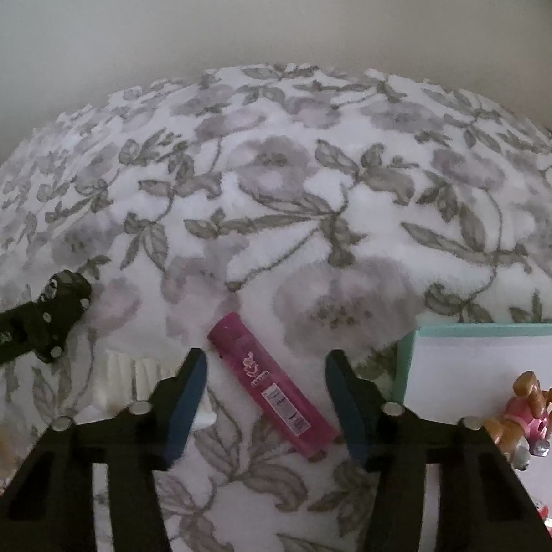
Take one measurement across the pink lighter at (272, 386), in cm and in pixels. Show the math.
Physical size ≈ 2.0 cm
Edge pixels: (254, 402), (287, 374)
Size in the image = √((287 − 254)² + (402 − 374)²) = 43 px
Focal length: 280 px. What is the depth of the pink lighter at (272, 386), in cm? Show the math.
Depth = focal length × physical size / size in the image = 280 × 2.0 / 43 = 13.0 cm
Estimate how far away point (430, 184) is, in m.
0.16
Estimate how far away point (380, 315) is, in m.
0.13
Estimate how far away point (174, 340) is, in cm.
15.0
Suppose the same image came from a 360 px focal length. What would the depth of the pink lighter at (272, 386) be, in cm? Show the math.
Depth = focal length × physical size / size in the image = 360 × 2.0 / 43 = 16.7 cm
